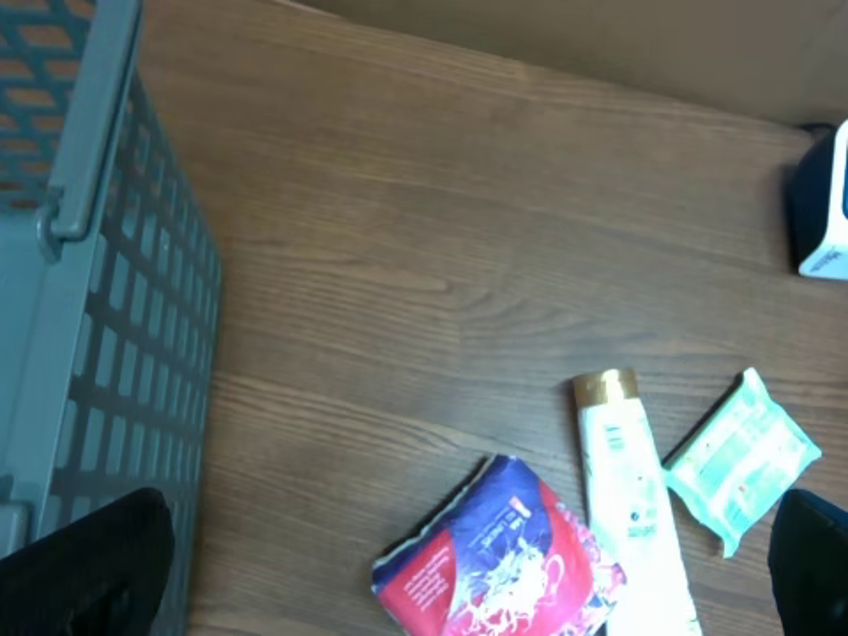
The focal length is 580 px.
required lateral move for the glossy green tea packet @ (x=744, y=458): right
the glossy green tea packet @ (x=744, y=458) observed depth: 0.450 m
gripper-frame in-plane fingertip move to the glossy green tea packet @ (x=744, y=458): right 0.223 m; down 0.224 m
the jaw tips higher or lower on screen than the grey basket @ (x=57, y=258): lower
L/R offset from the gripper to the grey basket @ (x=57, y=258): left 0.147 m
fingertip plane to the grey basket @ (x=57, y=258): 0.125 m
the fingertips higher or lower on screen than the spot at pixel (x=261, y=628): higher
